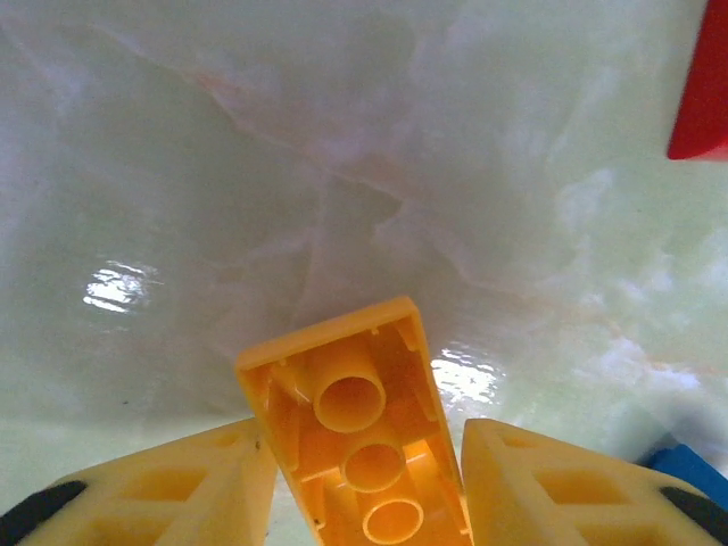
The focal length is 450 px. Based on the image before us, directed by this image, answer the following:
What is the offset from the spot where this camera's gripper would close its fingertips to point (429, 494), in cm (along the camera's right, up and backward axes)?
(1.3, -1.8, 0.0)

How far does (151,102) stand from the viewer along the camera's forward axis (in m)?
0.076

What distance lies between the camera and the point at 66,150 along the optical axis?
77mm

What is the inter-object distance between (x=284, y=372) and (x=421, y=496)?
0.136 ft

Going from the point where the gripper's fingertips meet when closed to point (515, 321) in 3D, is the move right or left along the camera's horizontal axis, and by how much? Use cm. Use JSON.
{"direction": "right", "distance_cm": 3.5}

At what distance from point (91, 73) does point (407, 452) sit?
0.091 m

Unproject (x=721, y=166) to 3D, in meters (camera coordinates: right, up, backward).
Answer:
(0.082, 0.024, -0.101)

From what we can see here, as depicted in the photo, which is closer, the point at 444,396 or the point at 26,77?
the point at 26,77

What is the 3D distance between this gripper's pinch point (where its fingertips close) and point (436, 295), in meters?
0.029

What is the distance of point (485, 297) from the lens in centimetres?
10.2

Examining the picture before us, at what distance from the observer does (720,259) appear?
0.361 ft

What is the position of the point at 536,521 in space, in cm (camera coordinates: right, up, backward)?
(2.2, -3.2, -5.6)

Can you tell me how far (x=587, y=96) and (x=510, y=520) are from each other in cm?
8.0

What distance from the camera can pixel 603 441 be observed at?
12.5 centimetres

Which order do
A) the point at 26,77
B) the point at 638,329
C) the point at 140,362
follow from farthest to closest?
1. the point at 638,329
2. the point at 140,362
3. the point at 26,77

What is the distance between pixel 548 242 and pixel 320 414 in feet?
0.204

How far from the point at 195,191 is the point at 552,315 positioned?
84 millimetres

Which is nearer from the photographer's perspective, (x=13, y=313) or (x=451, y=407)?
(x=13, y=313)

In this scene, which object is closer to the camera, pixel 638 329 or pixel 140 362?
pixel 140 362

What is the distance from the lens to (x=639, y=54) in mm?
88

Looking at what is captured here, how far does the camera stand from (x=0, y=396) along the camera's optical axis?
9.0 centimetres

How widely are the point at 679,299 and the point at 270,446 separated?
10.5 centimetres

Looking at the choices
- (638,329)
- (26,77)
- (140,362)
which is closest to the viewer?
(26,77)

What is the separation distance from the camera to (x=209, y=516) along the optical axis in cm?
5.9

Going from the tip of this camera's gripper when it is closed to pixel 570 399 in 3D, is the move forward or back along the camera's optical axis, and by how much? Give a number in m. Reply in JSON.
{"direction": "forward", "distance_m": 0.022}

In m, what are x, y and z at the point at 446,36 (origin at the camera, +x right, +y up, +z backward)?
(0.015, 0.043, -0.081)

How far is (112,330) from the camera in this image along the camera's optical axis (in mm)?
89
